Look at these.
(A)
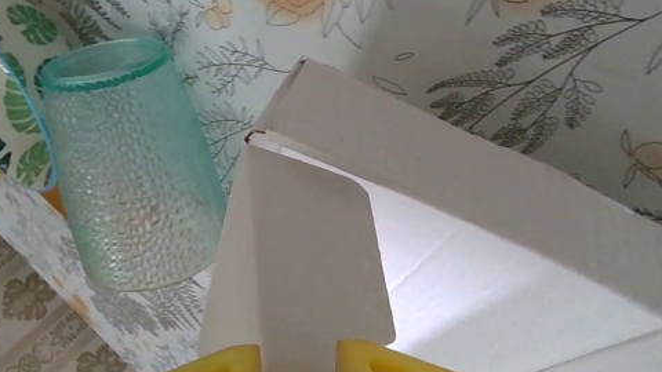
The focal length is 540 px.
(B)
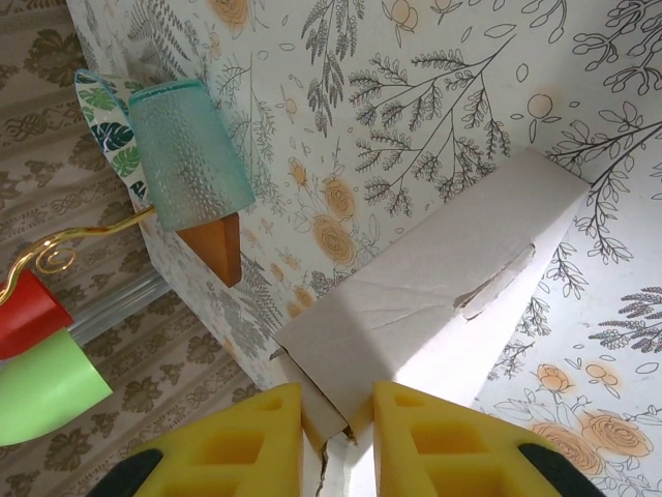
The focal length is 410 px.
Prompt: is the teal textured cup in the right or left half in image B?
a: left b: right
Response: a

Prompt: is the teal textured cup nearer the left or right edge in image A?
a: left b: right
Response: a

